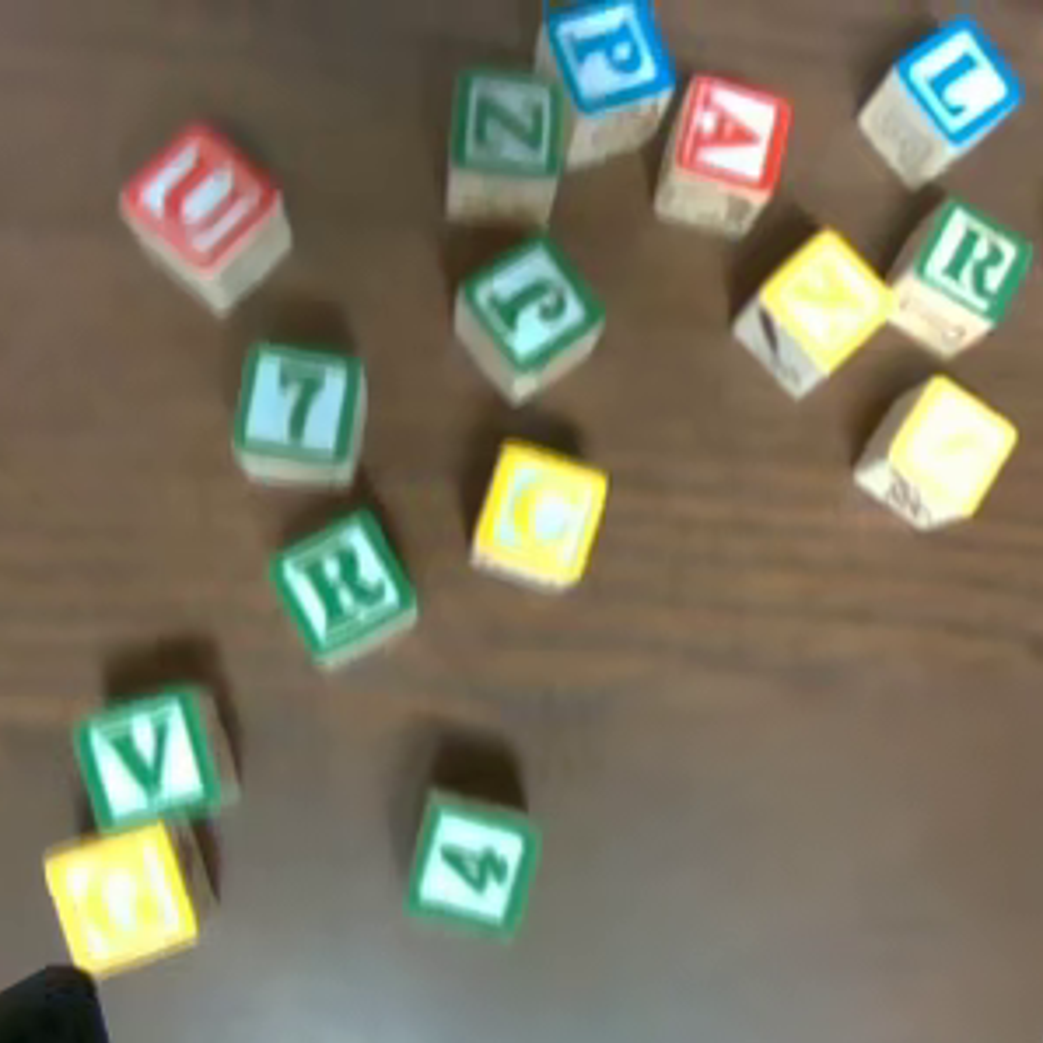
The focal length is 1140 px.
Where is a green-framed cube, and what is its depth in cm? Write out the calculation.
Location: (344, 589)
Endpoints: (316, 535), (376, 650)
Size in pixels = √((376 - 316)² + (650 - 535)²) = 130 px
Physical size ≈ 3.3 cm
Distance from the camera = focal length · physical size / size in pixels = 1140 · 3.3 / 130 = 28.9 cm
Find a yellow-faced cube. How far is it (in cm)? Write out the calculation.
Location: (547, 491)
Endpoints: (520, 578), (561, 455)
Size in pixels = √((561 - 520)² + (578 - 455)²) = 130 px
Physical size ≈ 3.5 cm
Distance from the camera = focal length · physical size / size in pixels = 1140 · 3.5 / 130 = 30.7 cm
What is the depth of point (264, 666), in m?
0.319
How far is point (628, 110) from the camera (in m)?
0.317
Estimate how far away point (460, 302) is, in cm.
30.7
